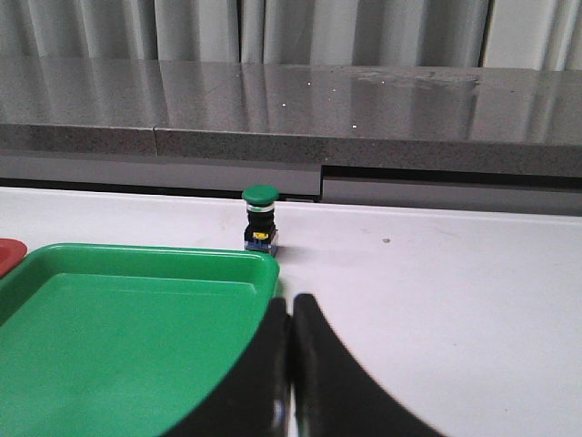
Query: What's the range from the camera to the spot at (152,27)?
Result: Roughly 115.1 cm from the viewpoint.
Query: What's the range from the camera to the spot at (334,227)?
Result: Roughly 54.7 cm from the viewpoint.
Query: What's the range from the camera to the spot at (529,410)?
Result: Roughly 30.7 cm from the viewpoint.
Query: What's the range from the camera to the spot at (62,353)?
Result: Roughly 35.7 cm from the viewpoint.
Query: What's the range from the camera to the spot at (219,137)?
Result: Roughly 58.4 cm from the viewpoint.
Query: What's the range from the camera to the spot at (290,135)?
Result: Roughly 56.9 cm from the viewpoint.
